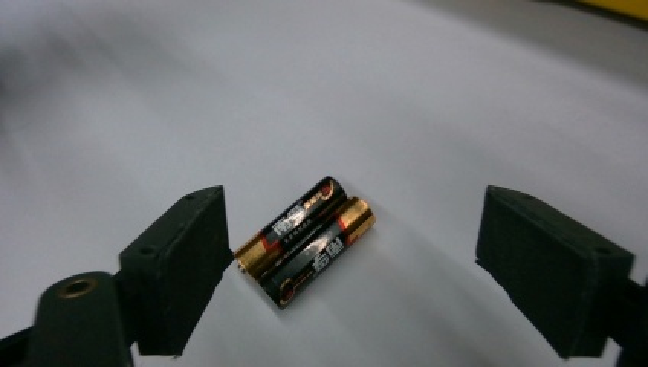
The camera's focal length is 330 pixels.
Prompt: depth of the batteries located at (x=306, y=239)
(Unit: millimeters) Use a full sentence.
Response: The batteries located at (x=306, y=239) appears at a camera distance of 126 millimeters.

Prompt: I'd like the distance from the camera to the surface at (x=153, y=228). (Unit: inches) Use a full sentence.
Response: In this image, the depth of the surface at (x=153, y=228) is roughly 2.8 inches.

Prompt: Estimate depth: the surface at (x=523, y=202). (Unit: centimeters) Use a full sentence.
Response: The surface at (x=523, y=202) sits 8.0 centimeters from the camera.

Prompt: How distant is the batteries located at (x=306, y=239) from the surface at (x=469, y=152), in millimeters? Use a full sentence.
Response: From the surface at (x=469, y=152) to the batteries located at (x=306, y=239) it is 83 millimeters.

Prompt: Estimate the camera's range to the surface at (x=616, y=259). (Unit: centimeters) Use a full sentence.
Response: From the viewpoint of this photo, the surface at (x=616, y=259) is 5.9 centimeters away.

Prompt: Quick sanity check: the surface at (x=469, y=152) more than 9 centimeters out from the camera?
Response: yes

